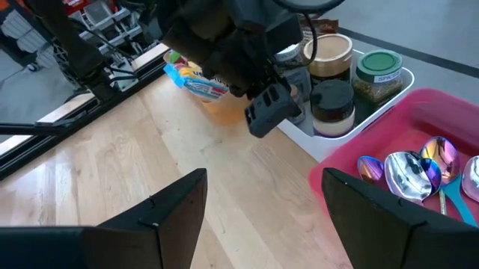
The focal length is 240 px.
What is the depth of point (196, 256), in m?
0.311
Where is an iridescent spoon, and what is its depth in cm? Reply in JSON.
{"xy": [370, 164], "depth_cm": 28.6}
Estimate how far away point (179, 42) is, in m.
0.237
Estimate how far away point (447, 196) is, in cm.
25.5
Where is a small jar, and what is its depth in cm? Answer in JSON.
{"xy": [331, 97], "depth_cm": 25.1}
